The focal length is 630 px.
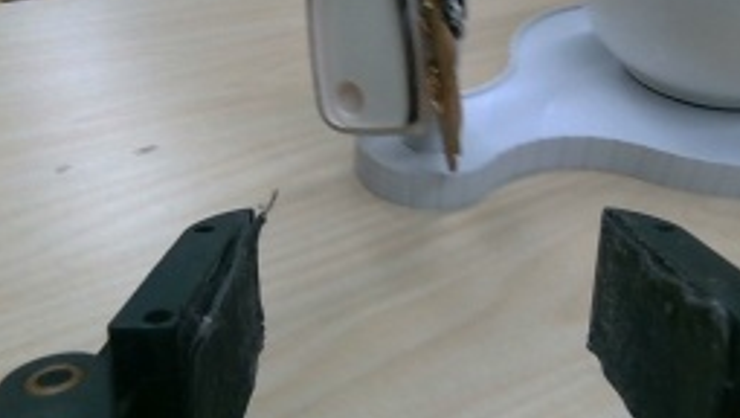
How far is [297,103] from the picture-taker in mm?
296

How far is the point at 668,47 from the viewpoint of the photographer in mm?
247

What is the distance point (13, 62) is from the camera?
1.066 ft

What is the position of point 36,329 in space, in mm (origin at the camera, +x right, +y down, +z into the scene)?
(-99, 36, 188)

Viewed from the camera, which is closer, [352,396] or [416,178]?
[352,396]

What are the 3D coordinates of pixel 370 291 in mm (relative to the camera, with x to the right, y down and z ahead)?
(0, 26, 202)

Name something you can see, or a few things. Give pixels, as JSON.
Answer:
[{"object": "clear tag", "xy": [358, 36]}]

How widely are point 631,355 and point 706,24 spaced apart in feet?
0.612

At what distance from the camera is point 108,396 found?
6.4 centimetres

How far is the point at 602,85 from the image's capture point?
0.286m

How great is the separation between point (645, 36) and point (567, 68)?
51 millimetres

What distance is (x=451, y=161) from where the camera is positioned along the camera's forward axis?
226 mm

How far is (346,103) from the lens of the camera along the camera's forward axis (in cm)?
20.7

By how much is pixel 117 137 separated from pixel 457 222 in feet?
0.489

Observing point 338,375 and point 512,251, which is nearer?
point 338,375

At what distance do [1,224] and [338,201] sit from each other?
12.0 centimetres

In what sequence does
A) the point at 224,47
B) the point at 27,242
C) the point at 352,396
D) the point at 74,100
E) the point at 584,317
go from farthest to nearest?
the point at 224,47 > the point at 74,100 > the point at 27,242 > the point at 584,317 > the point at 352,396

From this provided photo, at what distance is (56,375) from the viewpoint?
0.068 metres
